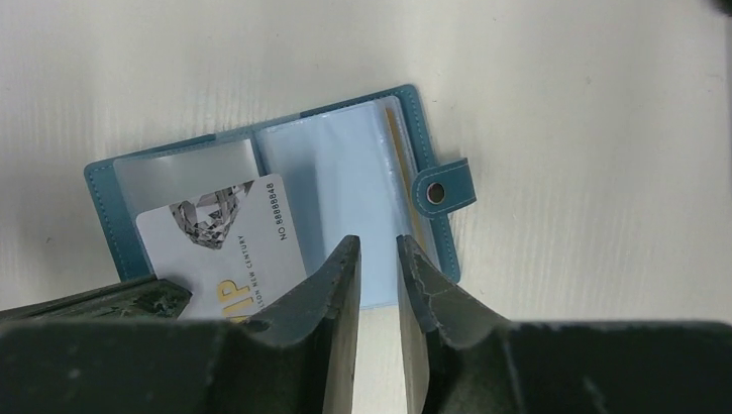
Give me the depth of the surface at (545, 92). -> Around 20.9cm.
So how far away from us is the surface at (0, 178) in this picture? -> Around 22.3cm.
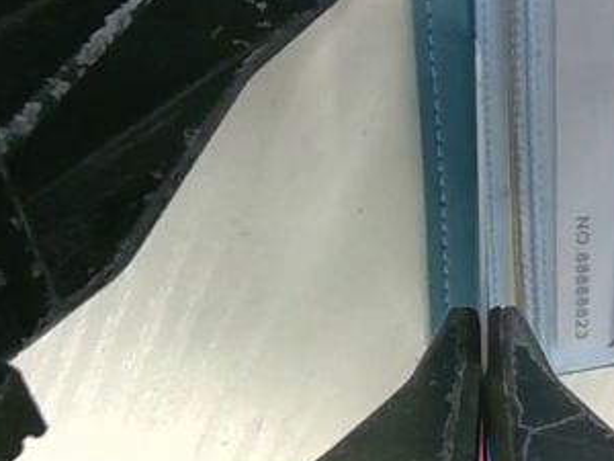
Give me the depth of the surface at (269, 101). -> Around 16.6cm.
So how far away from us is the surface at (68, 113) in this picture? -> Around 11.3cm.
